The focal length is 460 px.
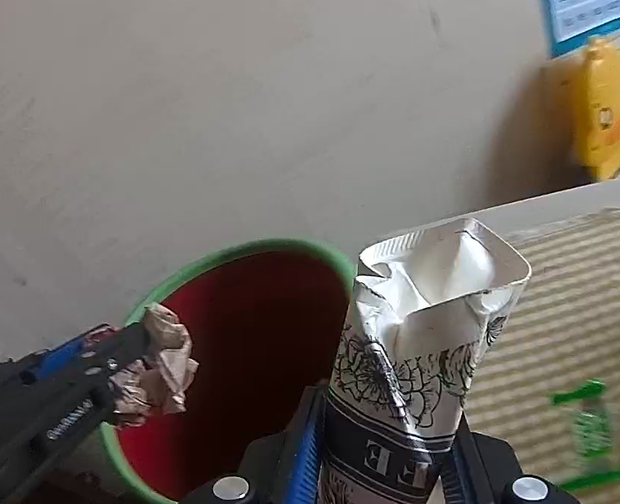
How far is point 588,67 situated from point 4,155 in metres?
0.75

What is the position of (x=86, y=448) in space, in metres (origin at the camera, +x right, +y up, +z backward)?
(-0.379, -0.308, -0.644)

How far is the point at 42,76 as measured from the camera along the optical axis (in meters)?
0.37

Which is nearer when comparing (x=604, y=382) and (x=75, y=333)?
(x=604, y=382)

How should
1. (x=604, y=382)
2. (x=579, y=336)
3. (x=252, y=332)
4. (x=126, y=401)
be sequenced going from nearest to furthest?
(x=126, y=401) < (x=604, y=382) < (x=579, y=336) < (x=252, y=332)

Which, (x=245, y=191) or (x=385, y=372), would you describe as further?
(x=245, y=191)

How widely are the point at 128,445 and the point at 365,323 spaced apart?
1.039 feet

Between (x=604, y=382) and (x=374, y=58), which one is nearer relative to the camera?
(x=604, y=382)

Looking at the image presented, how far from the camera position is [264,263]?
1.332ft

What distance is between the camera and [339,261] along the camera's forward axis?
13.16 inches

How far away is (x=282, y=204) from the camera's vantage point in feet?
1.87

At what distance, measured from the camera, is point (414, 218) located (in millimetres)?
664

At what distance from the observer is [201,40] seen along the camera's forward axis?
1.385 feet

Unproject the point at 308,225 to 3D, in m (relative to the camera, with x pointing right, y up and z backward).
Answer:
(-0.003, 0.034, -0.599)

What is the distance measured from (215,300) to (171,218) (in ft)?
0.46

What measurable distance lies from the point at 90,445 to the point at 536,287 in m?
0.69

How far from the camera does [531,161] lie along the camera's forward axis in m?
0.70

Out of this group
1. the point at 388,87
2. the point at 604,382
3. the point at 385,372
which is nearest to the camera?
the point at 385,372

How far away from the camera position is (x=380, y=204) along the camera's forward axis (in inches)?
24.64

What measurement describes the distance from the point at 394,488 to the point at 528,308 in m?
0.23

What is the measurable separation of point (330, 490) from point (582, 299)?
0.24m

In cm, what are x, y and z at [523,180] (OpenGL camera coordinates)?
(35.7, 12.6, -71.4)

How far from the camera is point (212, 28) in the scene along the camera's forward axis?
1.378ft
